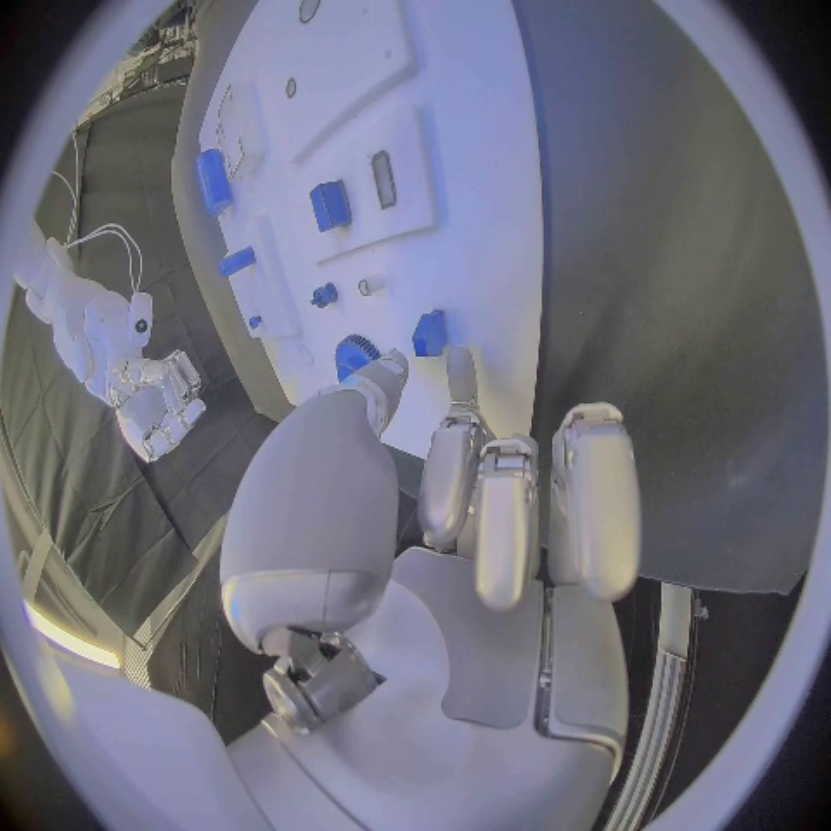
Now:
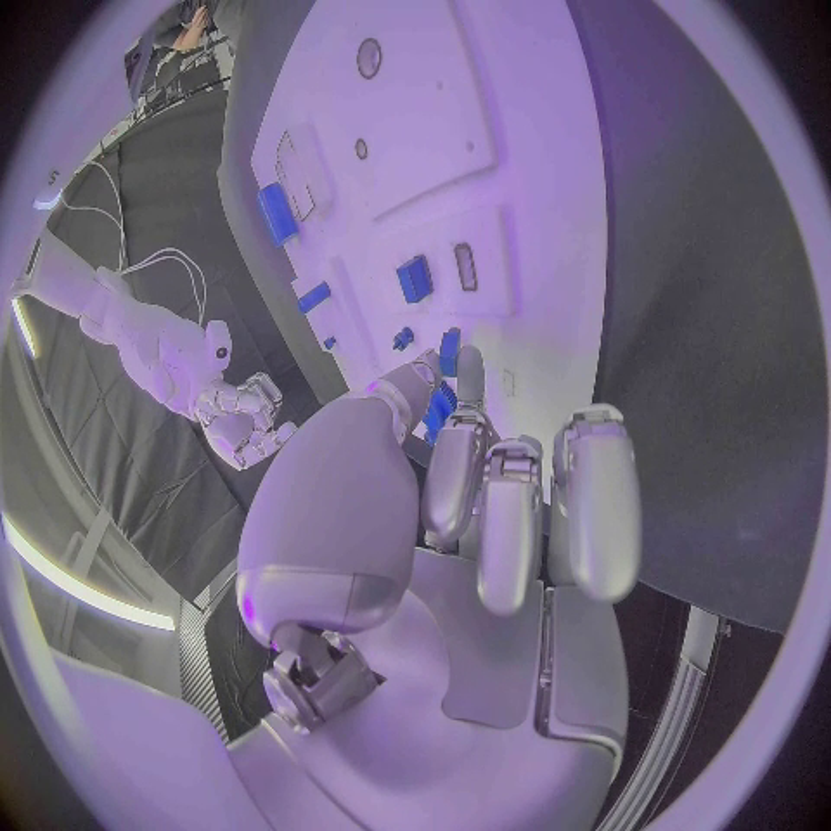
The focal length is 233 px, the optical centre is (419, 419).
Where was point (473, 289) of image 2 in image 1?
[392, 204]
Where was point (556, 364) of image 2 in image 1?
[491, 279]
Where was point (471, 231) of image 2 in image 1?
[388, 135]
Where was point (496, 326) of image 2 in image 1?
[419, 248]
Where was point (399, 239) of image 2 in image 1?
[319, 172]
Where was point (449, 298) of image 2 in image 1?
[367, 225]
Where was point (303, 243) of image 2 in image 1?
[236, 210]
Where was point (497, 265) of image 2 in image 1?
[416, 167]
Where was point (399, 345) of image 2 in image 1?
[318, 301]
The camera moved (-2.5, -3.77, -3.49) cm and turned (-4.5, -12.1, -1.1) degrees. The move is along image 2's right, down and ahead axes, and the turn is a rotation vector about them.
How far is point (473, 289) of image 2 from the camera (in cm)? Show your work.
Same point in image 1: (392, 204)
Lens distortion: too large to triangulate
Depth: about 13.4 cm
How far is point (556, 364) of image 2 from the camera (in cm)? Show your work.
Same point in image 1: (491, 279)
Lens distortion: too large to triangulate
Depth: about 12.9 cm
